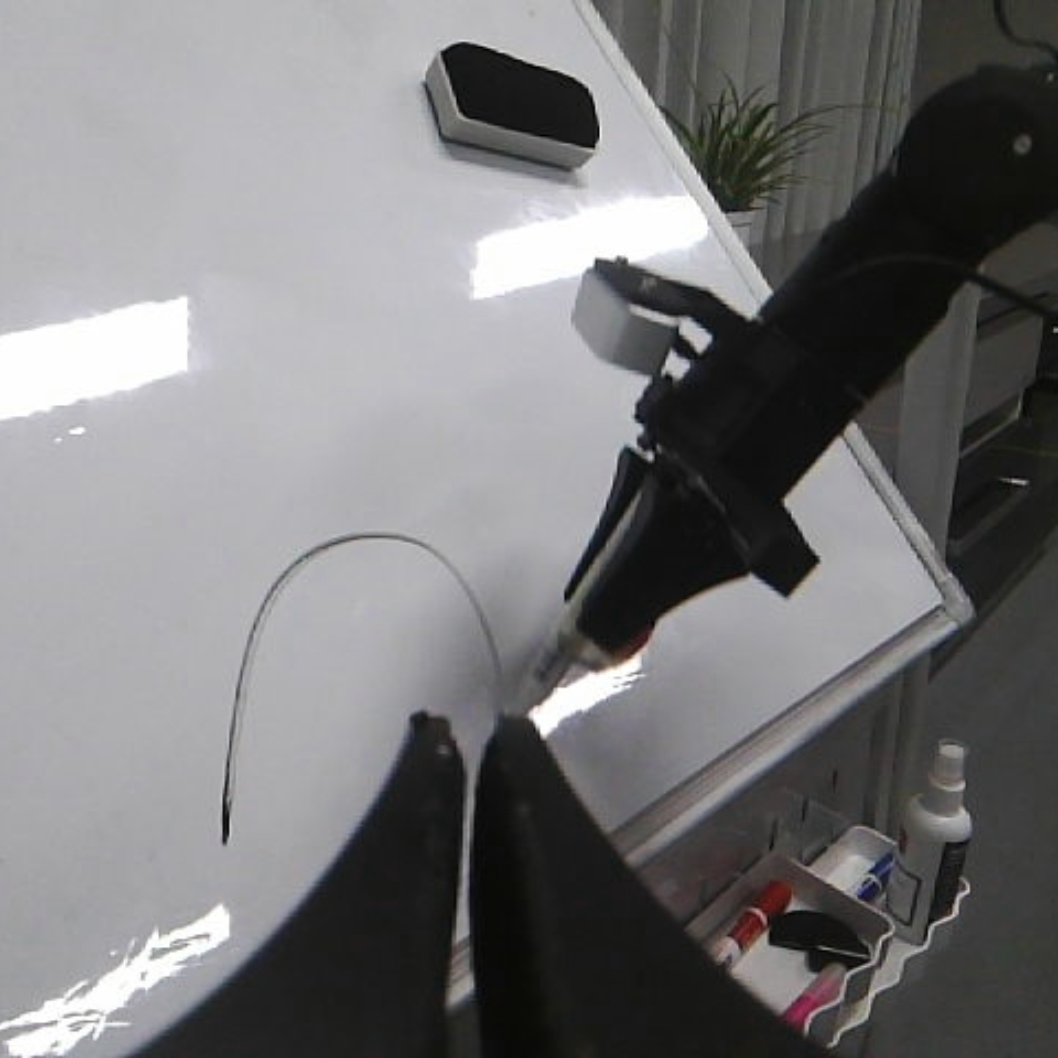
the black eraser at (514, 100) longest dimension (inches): 4.5
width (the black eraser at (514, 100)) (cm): 6.3
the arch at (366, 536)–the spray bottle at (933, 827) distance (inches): 16.9
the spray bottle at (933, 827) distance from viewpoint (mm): 681
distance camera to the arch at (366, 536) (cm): 48.6
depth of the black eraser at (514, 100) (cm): 65.6
